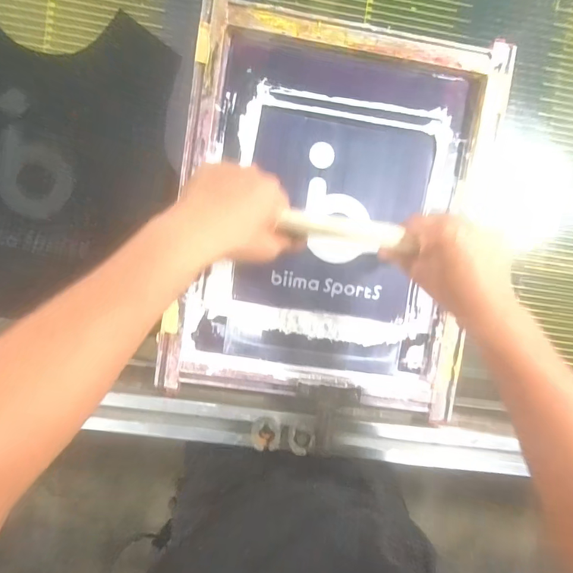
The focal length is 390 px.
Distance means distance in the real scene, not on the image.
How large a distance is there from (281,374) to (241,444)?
4.18 inches

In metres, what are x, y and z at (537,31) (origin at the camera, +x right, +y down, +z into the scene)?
(0.345, -0.348, 0.526)

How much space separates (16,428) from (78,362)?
1.94 inches

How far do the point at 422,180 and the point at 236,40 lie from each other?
30.3cm

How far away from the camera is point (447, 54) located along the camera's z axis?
0.496 m

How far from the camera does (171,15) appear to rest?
51.9cm

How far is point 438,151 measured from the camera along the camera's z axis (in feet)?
1.729

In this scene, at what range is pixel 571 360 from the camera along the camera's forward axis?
55.5 cm

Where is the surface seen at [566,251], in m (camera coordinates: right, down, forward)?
(0.410, -0.051, 0.549)

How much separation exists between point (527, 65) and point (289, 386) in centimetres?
54.5

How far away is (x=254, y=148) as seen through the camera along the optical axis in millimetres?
525

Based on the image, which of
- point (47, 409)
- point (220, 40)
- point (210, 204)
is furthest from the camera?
point (220, 40)

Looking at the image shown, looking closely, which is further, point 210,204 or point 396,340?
point 396,340

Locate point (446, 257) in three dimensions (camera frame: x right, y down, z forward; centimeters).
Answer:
(14.2, -2.6, 34.0)

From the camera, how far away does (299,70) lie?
52.0 centimetres

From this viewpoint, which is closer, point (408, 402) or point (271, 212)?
point (271, 212)

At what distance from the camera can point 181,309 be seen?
509mm

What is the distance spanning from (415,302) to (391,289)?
3.9 centimetres

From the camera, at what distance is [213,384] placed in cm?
51.6

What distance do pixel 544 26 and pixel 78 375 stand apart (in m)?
0.696

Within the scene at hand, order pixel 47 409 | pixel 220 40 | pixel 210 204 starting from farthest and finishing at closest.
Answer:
pixel 220 40
pixel 210 204
pixel 47 409

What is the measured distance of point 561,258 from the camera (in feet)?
1.817

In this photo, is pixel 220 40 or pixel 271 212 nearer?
pixel 271 212
